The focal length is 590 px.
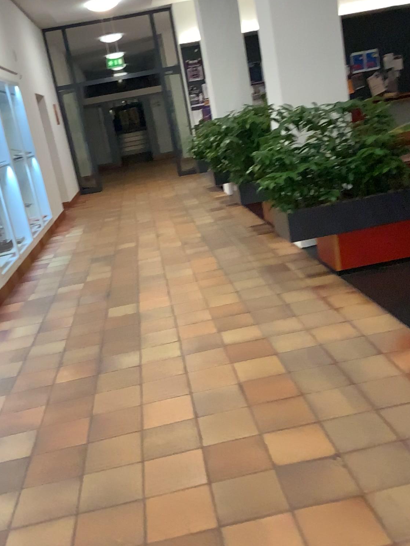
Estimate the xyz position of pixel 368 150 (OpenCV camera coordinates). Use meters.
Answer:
(1.14, -0.85, 4.10)

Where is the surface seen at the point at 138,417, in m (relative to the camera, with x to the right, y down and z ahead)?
(-0.31, 0.69, 2.81)

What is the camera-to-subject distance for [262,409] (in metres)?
2.68

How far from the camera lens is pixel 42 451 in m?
2.66

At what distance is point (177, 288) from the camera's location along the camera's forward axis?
15.4 ft

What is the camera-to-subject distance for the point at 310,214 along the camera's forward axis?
421cm

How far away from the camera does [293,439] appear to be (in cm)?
240

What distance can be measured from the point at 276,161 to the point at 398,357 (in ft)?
6.21

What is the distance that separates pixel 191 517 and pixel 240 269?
2941 millimetres

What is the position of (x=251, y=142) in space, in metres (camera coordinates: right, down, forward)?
(0.37, -1.04, 4.64)

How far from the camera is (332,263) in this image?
171 inches

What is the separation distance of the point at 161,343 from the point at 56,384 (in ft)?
2.27

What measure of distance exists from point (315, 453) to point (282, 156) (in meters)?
2.49

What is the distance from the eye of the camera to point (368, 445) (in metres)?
2.28

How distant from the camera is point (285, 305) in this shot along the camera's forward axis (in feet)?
12.9

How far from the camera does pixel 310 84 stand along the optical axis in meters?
4.60

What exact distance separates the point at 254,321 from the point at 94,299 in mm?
1640

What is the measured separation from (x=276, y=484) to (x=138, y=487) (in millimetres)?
536
